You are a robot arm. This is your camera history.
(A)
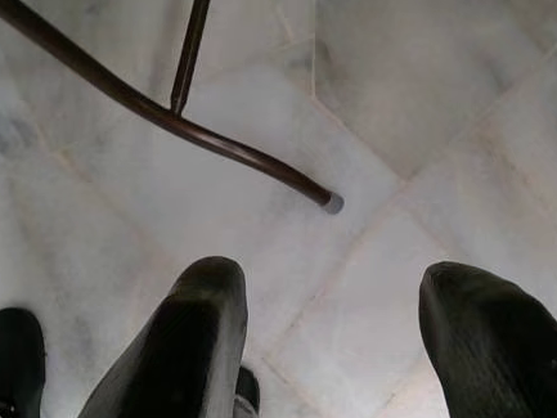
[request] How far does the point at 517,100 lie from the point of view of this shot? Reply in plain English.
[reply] The camera is separated from the point at 517,100 by 72.8cm.
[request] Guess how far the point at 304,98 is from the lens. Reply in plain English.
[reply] Seen from the camera, the point at 304,98 lies at a depth of 72.0cm.
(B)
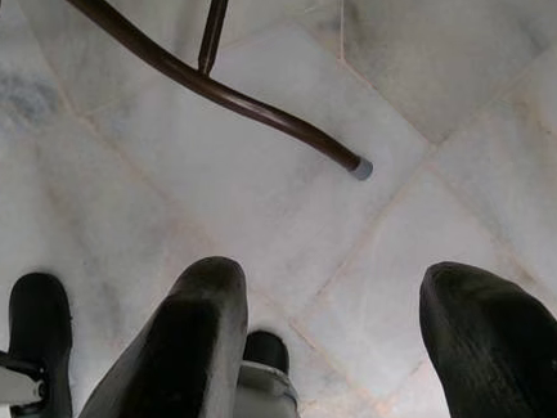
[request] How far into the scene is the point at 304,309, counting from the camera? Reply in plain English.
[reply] The range from the camera to the point at 304,309 is 64.6cm.
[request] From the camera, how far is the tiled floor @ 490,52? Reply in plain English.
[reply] The distance between the lens and the tiled floor @ 490,52 is 70.3cm.
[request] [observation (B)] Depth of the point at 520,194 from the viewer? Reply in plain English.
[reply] The distance between the camera and the point at 520,194 comes out to 66.9cm.
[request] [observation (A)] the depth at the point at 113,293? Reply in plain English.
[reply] The camera sees the point at 113,293 at a depth of 65.6cm.
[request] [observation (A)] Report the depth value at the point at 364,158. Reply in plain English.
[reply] The point at 364,158 has a depth from the camera of 70.1cm.
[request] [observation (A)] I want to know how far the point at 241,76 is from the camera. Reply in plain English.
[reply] In camera coordinates, the point at 241,76 has a depth of 72.6cm.
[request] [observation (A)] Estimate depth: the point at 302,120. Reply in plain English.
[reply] The range from the camera to the point at 302,120 is 71.2cm.
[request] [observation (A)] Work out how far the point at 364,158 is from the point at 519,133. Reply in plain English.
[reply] A straight line from the point at 364,158 to the point at 519,133 would be 21.9cm long.
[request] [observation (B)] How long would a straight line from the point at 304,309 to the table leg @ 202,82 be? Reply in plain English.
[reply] A straight line from the point at 304,309 to the table leg @ 202,82 would be 29.5cm long.
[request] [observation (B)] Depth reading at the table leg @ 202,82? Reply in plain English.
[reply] In camera coordinates, the table leg @ 202,82 has a depth of 55.3cm.
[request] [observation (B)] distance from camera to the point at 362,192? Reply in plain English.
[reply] The camera sees the point at 362,192 at a depth of 67.1cm.
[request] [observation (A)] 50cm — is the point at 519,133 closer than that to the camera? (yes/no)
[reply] No.
